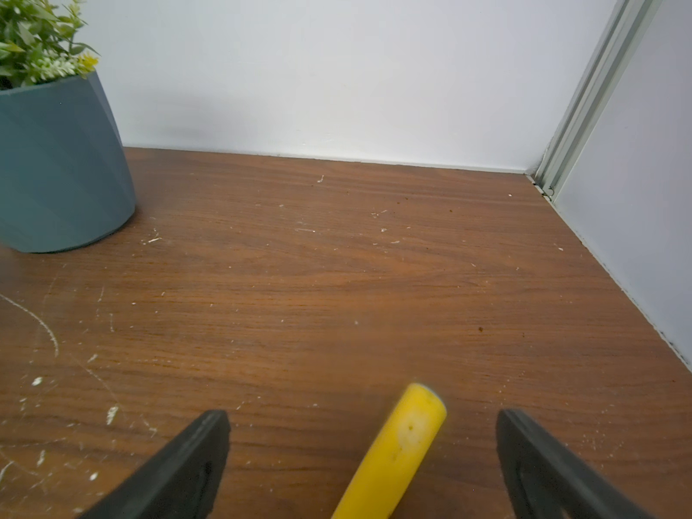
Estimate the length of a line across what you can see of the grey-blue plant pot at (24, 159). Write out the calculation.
Actual size ~ 11.9 cm
Edge pixels: (15, 88), (37, 251)
Size in pixels = sqrt((37 - 15)**2 + (251 - 88)**2) = 164 px
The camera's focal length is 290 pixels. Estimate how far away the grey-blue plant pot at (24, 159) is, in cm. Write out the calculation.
Distance = focal length * actual size / size in pixels = 290 * 11.9 / 164 = 21.0 cm
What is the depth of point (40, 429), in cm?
16.3
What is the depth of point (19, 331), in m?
0.21
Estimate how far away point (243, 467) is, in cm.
15.3
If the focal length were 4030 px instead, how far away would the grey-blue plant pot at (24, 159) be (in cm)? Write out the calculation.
Distance = focal length * actual size / size in pixels = 4030 * 11.9 / 164 = 292.4 cm
